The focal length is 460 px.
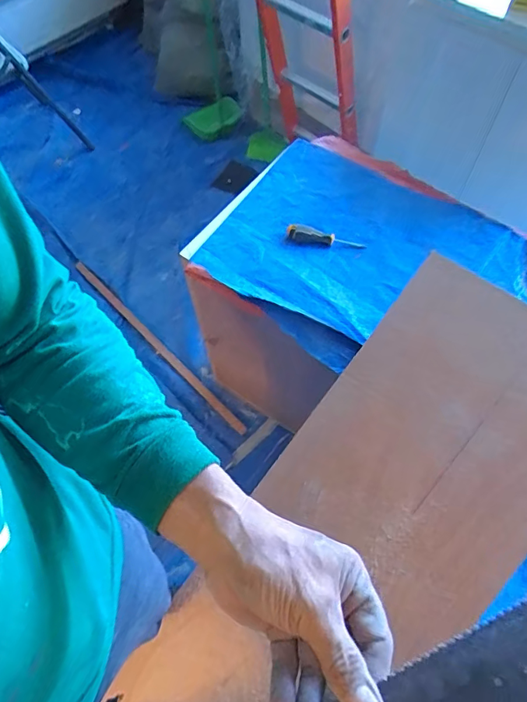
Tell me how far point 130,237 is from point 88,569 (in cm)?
173.1

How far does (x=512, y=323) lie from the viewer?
71.0 cm

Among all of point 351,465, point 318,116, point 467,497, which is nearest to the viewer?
point 467,497

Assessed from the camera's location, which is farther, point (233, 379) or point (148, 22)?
point (148, 22)

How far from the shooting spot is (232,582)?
0.968 feet

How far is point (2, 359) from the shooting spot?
336mm

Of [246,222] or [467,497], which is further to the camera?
[246,222]

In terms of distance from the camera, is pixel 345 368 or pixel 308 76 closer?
pixel 345 368

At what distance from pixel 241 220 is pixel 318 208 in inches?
6.56

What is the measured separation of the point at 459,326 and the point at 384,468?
258mm

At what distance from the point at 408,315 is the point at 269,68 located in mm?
1336

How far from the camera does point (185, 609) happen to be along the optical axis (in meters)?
0.803

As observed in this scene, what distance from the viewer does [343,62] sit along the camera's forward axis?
4.113 feet

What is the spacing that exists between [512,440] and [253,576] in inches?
22.26

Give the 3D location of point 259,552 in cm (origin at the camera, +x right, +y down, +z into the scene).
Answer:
(-0.2, 12.6, 29.1)

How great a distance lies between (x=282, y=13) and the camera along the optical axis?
1.319 meters

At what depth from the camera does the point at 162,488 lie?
0.324 m

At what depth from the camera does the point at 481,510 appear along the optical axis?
0.695m

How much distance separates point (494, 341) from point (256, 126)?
5.561 feet

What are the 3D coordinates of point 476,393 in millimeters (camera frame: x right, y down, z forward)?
(331, 67, 722)

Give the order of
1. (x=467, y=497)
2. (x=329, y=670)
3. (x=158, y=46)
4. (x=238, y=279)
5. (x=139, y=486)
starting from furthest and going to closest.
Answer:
(x=158, y=46), (x=238, y=279), (x=467, y=497), (x=139, y=486), (x=329, y=670)

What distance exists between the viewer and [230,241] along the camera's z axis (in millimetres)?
979

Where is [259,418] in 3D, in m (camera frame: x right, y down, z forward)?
(-0.014, 0.211, 1.443)
